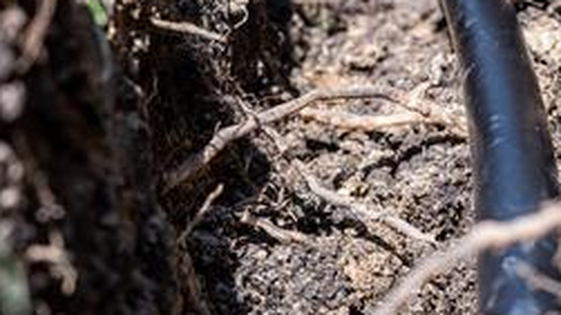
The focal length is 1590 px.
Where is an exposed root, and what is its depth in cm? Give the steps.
Pixel: (278, 117)
Opposite edges: (166, 179), (394, 92)
Span in the image = sqrt((394 - 166)^2 + (179 - 92)^2) = 244 px
Real span: about 8.6 cm
Depth = focal length * real span / span in the image = 1590 * 8.6 / 244 = 56.0 cm
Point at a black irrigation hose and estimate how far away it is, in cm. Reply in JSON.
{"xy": [495, 126], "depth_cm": 56.2}
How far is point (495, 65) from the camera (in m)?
0.594
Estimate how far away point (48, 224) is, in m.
0.459
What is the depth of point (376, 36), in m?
0.724
